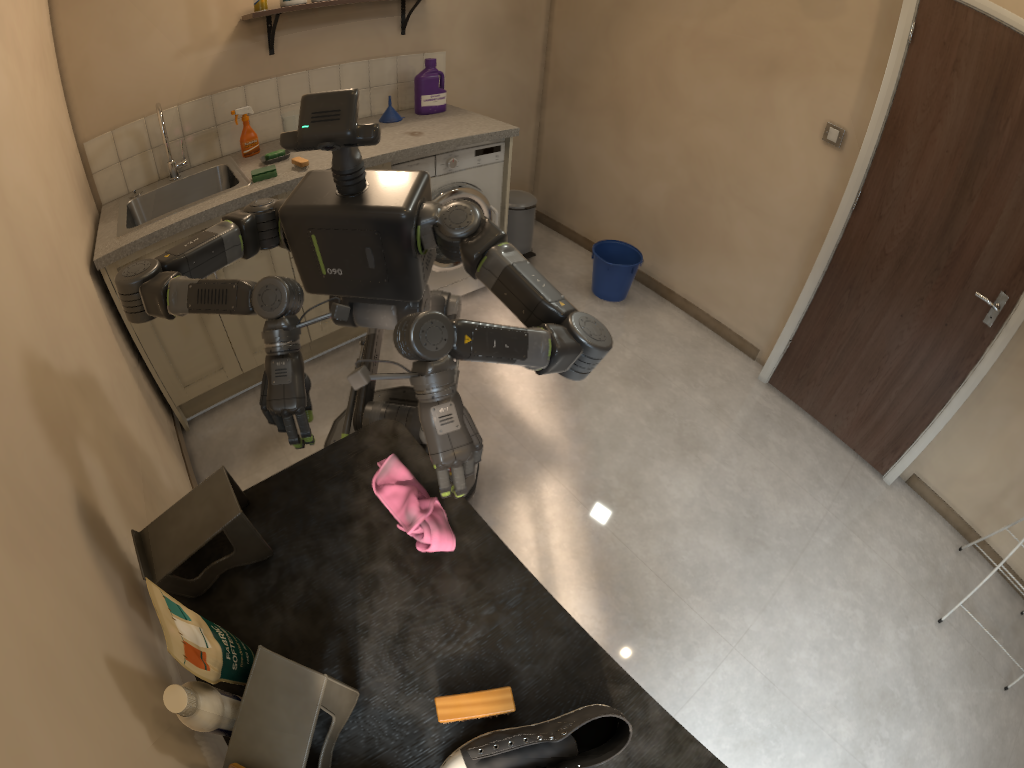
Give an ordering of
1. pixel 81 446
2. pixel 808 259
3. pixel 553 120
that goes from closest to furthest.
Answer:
pixel 81 446 → pixel 808 259 → pixel 553 120

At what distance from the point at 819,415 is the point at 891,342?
560 mm

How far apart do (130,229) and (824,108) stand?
2.69 metres

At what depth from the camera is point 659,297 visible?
2649 millimetres

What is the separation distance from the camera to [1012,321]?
1.06 m

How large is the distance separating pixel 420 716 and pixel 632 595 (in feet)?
3.38

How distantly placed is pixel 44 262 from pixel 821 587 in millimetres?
2613

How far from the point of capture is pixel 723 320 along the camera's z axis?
238.6 centimetres

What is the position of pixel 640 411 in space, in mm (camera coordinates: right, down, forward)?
(559, 120, 2019)

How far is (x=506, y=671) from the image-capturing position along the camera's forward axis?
2.121 ft

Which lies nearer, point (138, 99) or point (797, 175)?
point (138, 99)

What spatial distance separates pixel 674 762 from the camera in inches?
21.20

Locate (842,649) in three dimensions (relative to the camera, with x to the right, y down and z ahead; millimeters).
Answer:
(1204, 967, 1252)

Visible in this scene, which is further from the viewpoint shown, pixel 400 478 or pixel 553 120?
pixel 553 120

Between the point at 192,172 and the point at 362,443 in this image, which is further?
the point at 192,172

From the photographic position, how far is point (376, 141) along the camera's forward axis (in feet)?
2.31

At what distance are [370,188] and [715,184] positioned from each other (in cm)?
185.1

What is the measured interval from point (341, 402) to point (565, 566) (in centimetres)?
113.8

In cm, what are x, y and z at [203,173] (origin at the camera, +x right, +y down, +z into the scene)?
(-129.7, -88.5, 157.5)

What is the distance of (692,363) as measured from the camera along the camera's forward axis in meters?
2.26

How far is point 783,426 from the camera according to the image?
2003mm

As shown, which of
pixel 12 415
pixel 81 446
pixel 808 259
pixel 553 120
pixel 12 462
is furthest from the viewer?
pixel 553 120

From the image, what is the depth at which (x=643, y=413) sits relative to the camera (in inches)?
79.19
